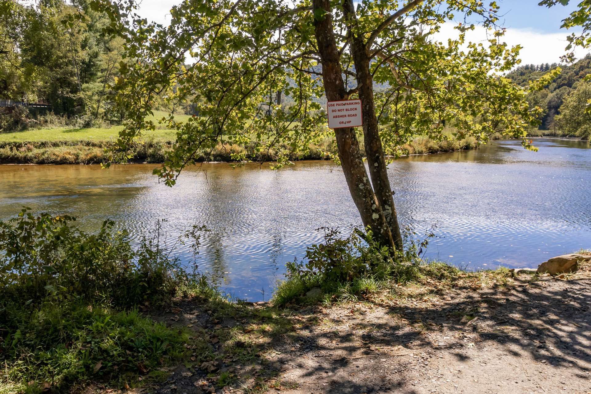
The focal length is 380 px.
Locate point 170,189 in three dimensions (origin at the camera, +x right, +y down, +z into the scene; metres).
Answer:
(-6.47, -0.37, 19.86)

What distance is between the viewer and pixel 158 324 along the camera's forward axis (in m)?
4.52

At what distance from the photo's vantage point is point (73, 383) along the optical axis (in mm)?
3438

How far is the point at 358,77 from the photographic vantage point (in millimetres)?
7277

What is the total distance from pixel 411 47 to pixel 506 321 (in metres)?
5.08

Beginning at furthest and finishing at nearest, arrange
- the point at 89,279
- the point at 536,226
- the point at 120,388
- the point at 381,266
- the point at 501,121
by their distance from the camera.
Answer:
the point at 536,226 → the point at 501,121 → the point at 381,266 → the point at 89,279 → the point at 120,388

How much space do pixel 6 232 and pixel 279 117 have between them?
5.03 metres

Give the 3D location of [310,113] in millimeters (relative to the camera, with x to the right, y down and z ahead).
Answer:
(536, -2995, 13781)

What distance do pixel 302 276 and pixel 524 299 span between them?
132 inches

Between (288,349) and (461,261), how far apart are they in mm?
7130

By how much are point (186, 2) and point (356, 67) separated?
126 inches

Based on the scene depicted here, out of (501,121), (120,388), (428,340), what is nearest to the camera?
(120,388)

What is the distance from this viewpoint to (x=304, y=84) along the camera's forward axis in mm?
9031

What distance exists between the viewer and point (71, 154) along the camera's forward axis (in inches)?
1227

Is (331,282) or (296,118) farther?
(296,118)

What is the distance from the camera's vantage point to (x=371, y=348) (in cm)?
417

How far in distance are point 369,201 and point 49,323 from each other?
16.1 feet

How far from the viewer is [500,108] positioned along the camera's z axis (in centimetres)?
749

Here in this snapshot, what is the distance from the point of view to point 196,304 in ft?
18.8

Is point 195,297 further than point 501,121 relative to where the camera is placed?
No

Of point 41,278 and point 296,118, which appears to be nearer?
point 41,278

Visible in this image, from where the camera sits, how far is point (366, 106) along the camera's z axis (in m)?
7.16

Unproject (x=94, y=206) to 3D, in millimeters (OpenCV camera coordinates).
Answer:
(-8332, 382, 15875)
